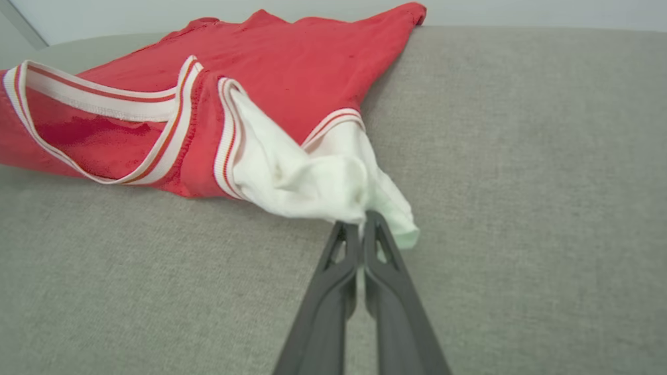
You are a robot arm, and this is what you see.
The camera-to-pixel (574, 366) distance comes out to 13.6 cm.
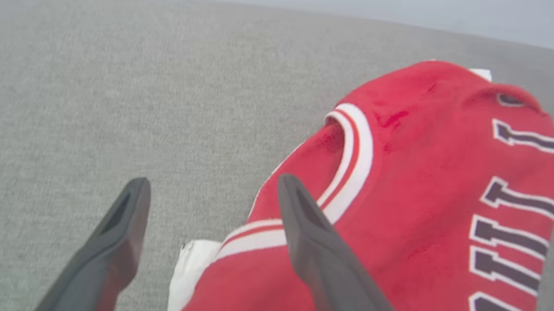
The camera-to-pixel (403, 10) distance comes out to 63.0 cm.
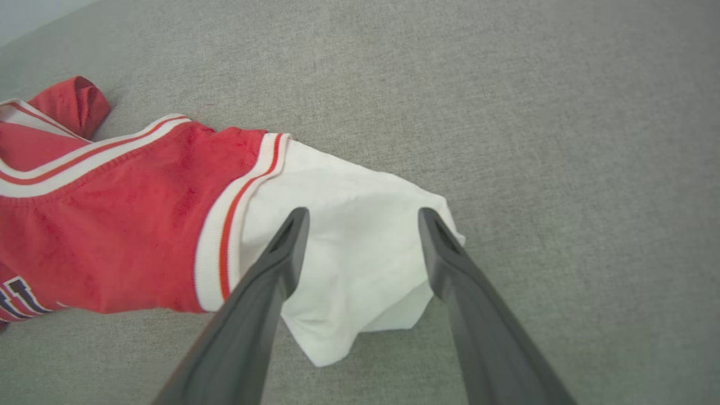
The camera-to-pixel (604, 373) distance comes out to 11.8 cm.
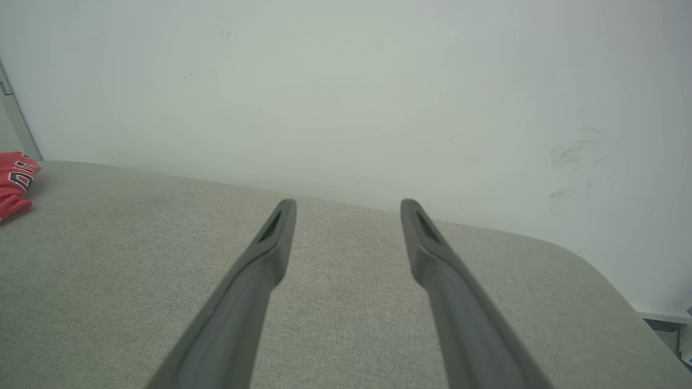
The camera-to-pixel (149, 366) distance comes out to 19.9 cm.
